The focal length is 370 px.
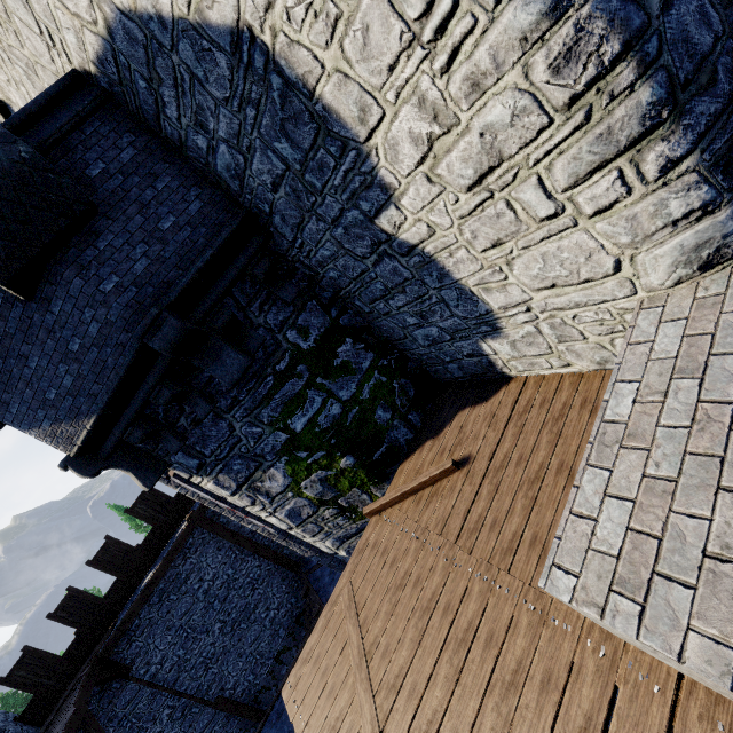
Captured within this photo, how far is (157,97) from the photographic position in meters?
4.28

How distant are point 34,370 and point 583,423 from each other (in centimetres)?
720

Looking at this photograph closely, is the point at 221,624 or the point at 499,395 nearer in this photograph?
the point at 499,395

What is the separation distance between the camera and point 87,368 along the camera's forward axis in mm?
5086

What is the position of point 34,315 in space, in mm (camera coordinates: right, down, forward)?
(-4244, -652, 4691)

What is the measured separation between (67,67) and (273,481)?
6680 mm

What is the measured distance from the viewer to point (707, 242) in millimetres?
2684

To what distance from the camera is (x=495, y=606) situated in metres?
3.67

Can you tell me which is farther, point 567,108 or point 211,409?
point 211,409

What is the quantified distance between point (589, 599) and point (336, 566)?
8950 mm

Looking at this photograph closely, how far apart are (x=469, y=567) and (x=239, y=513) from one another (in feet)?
19.5

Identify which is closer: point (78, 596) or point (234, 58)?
point (234, 58)

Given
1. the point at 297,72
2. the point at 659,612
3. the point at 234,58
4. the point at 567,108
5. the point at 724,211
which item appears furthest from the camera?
the point at 234,58

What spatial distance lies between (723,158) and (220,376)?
549cm

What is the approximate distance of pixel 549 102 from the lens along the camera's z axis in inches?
93.4

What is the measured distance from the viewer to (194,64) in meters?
3.57

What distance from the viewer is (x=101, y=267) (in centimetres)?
454

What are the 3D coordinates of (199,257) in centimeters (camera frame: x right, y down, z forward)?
(-229, -150, 504)

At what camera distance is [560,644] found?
305 cm

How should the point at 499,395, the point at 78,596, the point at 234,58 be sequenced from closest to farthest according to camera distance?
the point at 234,58 → the point at 499,395 → the point at 78,596

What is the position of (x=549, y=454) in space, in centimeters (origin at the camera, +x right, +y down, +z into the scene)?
(211, 101, 424)

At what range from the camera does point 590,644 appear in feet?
9.48

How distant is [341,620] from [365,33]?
6.62m
